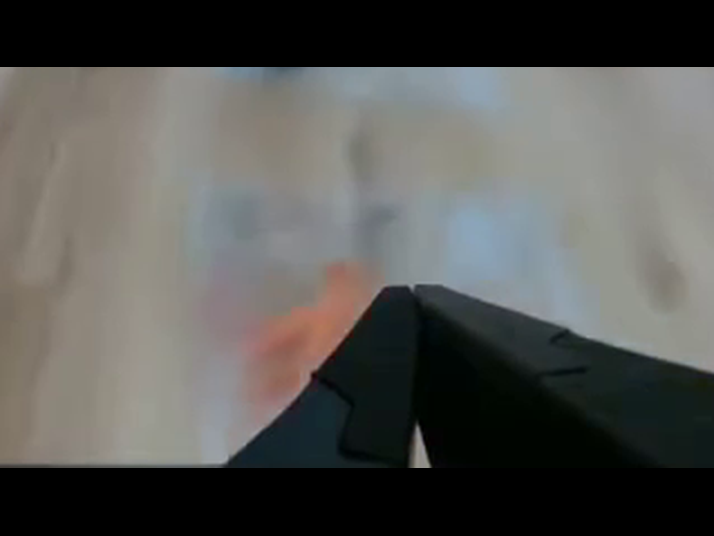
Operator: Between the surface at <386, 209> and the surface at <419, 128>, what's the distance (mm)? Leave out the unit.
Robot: 53
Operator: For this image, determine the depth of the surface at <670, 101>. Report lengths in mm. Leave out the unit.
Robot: 372
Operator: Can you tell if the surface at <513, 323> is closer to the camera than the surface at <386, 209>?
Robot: Yes.
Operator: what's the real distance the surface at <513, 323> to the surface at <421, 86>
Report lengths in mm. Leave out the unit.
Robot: 280
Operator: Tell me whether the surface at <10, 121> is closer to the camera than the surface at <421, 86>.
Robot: Yes.
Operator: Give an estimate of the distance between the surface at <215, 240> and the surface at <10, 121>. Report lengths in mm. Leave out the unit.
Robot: 104
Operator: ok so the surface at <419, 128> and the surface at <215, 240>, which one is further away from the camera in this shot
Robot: surface at <419, 128>
